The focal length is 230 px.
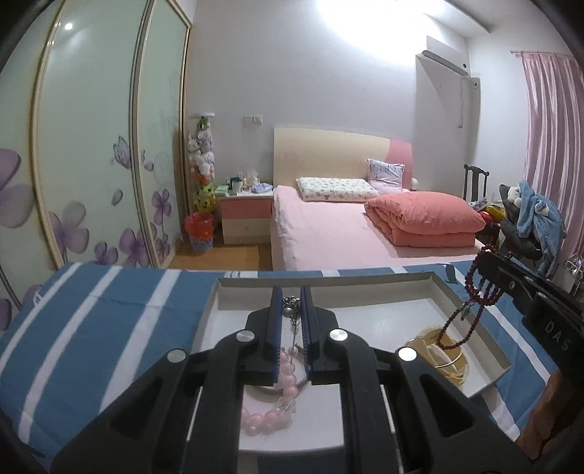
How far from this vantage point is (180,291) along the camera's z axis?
0.29 metres

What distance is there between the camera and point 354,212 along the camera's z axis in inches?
60.26

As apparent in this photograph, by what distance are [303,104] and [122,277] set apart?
2035mm

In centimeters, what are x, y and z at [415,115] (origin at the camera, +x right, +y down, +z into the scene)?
(136.1, -133.7, 191.2)

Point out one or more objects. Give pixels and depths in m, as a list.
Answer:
- smooth white cardboard tray (380,319): 0.256 m

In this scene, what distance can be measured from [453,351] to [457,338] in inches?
2.68

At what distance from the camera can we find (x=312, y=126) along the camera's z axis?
6.251 feet

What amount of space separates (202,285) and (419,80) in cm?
279.5

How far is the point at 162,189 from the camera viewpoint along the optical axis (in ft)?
4.89

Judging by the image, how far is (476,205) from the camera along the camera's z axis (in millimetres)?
1724

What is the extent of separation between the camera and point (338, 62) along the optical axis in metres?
1.64

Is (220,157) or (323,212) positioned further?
(220,157)

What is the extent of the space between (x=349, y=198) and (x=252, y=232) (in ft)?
2.80

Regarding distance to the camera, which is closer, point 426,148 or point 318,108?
point 318,108

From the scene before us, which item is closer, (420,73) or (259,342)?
(259,342)

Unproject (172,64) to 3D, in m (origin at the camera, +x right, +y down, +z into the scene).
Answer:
(-0.992, -1.448, 1.244)

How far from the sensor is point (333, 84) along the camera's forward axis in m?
1.75

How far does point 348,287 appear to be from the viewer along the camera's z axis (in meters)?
0.29
